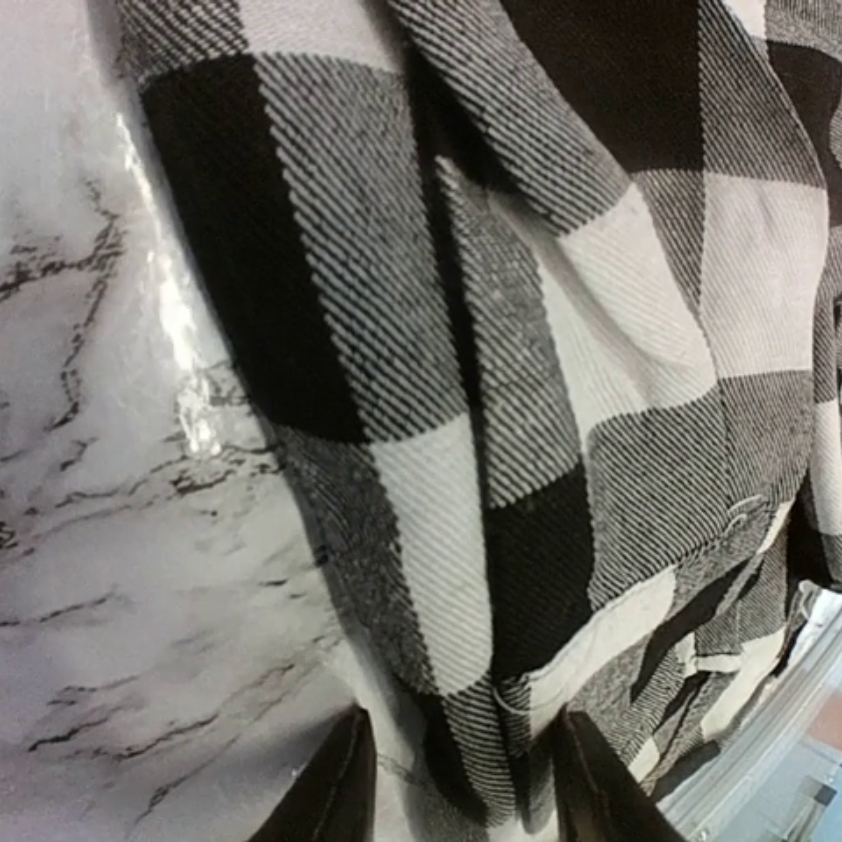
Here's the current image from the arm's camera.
Checking alignment with the checked cloth seen at column 565, row 272: does the arm go left or right? Reply in plain English.
Right!

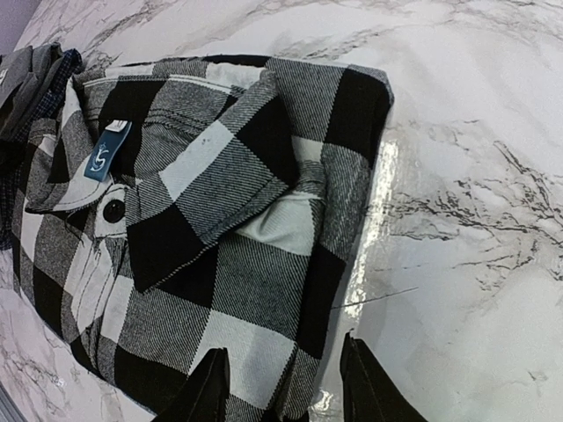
Checking alignment with the small teal label seen at column 112, row 140: does the arm go left or right? Reply in plain English.
Left!

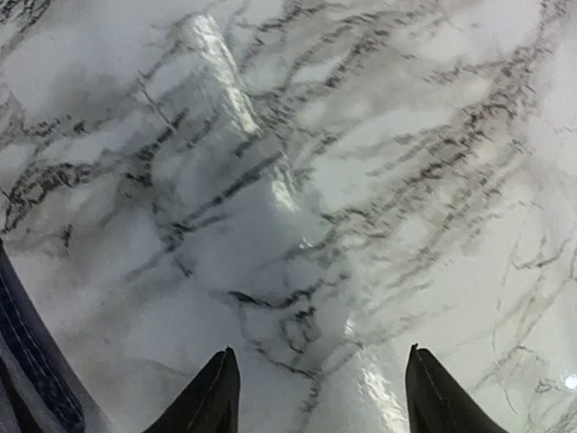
Checking alignment with the blue checked cloth seen at column 50, row 395: does the arm go left or right? Reply in plain English.
Left!

